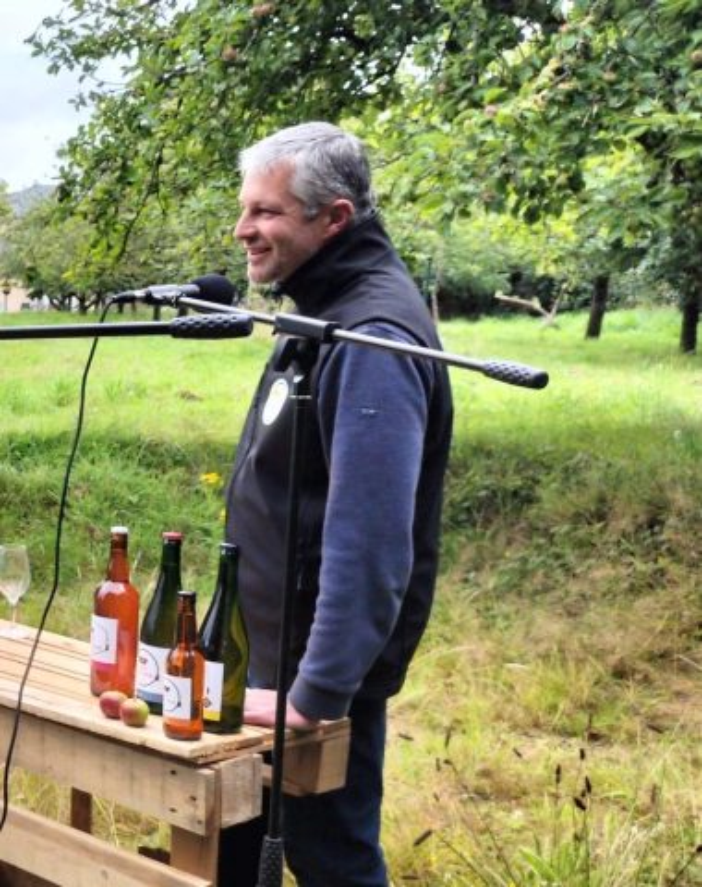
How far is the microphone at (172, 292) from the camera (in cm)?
201.0
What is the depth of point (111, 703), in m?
1.941
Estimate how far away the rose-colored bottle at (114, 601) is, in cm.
208.0
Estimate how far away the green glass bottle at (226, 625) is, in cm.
203.3
